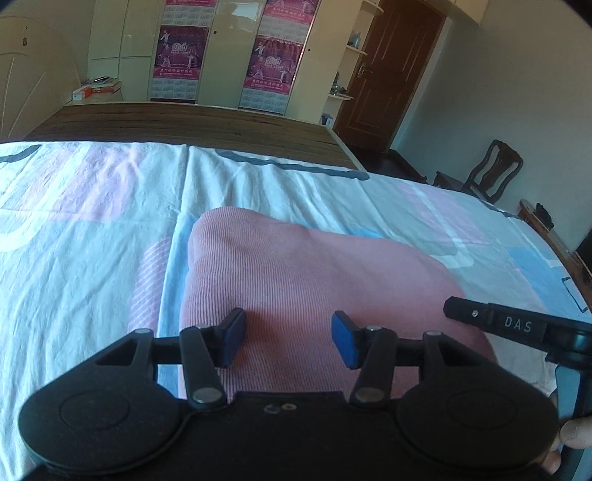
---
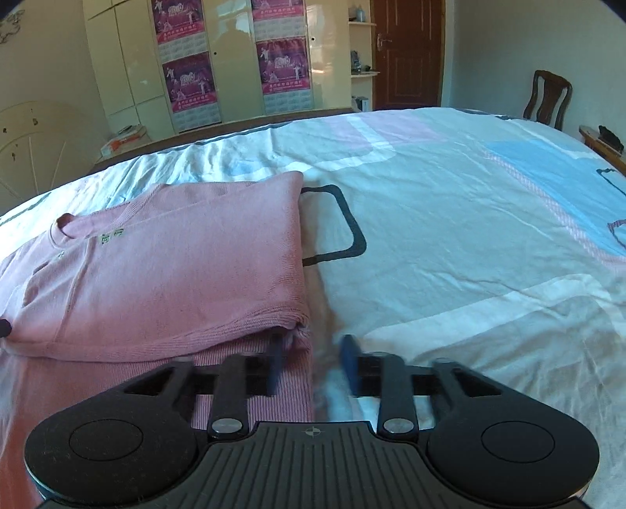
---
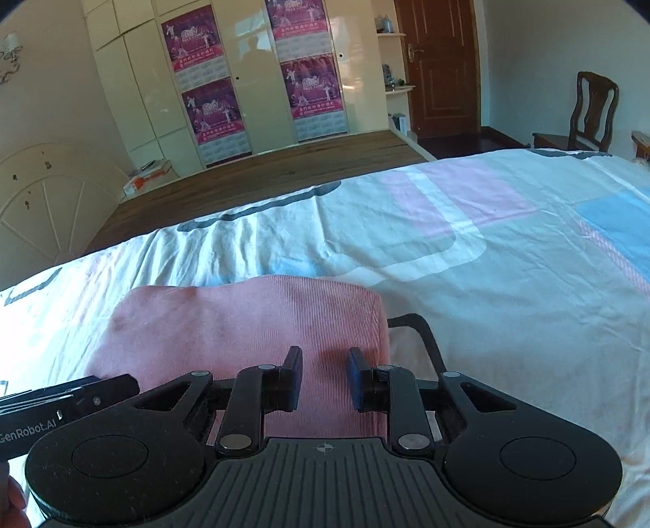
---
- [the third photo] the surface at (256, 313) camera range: 0.21 meters.
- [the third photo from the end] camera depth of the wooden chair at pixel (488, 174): 1.91 meters.
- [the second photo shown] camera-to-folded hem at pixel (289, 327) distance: 0.16 meters.
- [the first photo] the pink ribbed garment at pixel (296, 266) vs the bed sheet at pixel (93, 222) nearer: The pink ribbed garment.
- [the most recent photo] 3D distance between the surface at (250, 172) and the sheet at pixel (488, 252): 1.51 meters.
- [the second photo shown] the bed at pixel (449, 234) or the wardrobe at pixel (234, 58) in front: The bed.
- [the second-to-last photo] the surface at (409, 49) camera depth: 2.25 meters.
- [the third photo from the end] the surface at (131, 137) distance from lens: 1.07 meters.
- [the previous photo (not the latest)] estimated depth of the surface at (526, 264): 0.19 meters.
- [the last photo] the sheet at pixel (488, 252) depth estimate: 0.25 meters.
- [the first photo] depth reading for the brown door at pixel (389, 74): 2.48 meters.
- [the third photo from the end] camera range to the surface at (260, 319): 0.15 meters.
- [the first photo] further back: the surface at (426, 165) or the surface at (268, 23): The surface at (426, 165).
